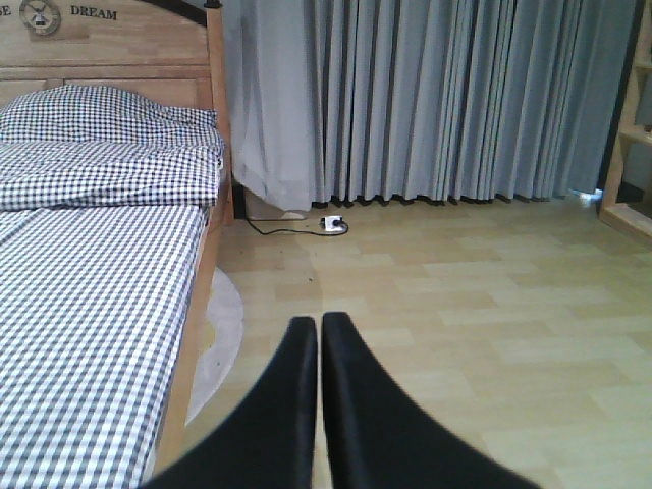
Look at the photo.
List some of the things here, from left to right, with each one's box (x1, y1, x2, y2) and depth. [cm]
- wooden bed: [0, 0, 232, 473]; 225.2 cm
- checkered pillow: [0, 85, 221, 146]; 204.8 cm
- white round rug: [186, 269, 243, 424]; 170.9 cm
- gray curtain: [224, 0, 636, 210]; 263.6 cm
- white power strip: [320, 215, 346, 232]; 259.2 cm
- wooden shelf: [599, 0, 652, 247]; 253.1 cm

